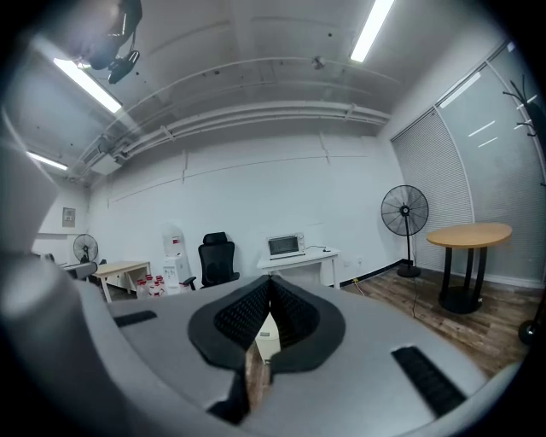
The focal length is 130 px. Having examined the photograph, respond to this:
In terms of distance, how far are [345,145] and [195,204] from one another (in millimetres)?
2777

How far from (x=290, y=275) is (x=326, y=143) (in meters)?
2.255

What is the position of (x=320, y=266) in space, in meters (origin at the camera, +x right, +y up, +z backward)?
(0.713, -0.780, -1.726)

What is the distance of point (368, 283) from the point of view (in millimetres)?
1582

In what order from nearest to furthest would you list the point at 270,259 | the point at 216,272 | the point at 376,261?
the point at 270,259
the point at 216,272
the point at 376,261

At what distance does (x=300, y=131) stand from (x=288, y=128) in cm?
21.7

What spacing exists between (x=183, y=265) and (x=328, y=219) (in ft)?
7.636

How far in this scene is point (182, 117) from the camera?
182.1 centimetres

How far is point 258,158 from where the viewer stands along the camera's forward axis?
1959 mm

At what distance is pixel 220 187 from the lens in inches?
74.99

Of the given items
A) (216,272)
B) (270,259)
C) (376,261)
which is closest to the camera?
(270,259)

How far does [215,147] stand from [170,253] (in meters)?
1.884

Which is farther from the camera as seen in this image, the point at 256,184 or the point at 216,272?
the point at 256,184

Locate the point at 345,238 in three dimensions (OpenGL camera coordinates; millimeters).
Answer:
(1156, -398, -1835)

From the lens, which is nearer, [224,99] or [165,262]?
[165,262]

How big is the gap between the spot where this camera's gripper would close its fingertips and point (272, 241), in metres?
1.308

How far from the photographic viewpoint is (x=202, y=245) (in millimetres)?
1694

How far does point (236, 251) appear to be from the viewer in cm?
181.5

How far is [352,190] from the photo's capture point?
1907mm

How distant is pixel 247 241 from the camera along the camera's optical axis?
1.830 metres

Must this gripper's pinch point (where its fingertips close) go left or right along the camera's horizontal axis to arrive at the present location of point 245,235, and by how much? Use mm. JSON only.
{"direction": "left", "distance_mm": 374}

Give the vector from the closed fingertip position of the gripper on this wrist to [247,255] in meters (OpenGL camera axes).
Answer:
(-0.338, -0.568, -1.704)

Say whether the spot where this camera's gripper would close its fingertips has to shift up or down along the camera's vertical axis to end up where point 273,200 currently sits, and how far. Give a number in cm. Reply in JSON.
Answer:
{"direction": "up", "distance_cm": 24.7}

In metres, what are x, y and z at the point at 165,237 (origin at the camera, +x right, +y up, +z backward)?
(-1.556, -0.362, -1.569)

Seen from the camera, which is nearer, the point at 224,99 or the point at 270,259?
the point at 270,259

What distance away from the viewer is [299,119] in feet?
6.767

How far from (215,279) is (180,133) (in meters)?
2.274
